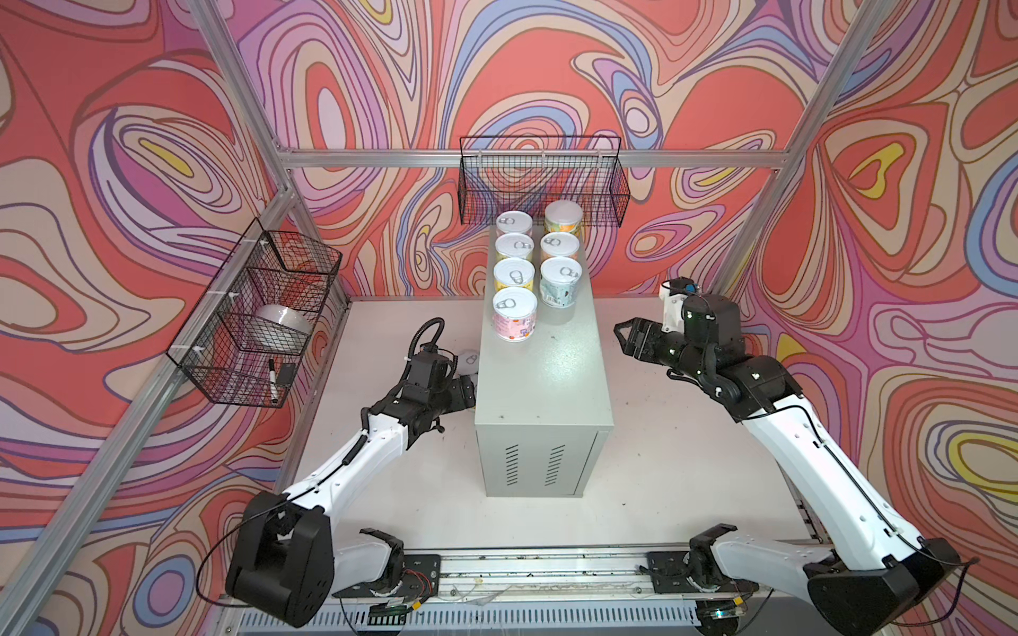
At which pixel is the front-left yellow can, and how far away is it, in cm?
(508, 272), 70.6 cm
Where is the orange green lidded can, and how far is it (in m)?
(565, 215), 0.783 m
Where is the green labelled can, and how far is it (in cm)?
(511, 245), 76.1 cm
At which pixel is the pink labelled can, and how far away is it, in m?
(511, 221), 0.807 m
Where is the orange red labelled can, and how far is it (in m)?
(555, 244), 0.762 m
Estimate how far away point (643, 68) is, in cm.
81.4
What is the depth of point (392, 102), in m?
0.85
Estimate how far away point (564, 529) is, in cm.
81.6
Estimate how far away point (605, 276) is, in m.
1.23
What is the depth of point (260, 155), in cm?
87.5
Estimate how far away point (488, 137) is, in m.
0.91
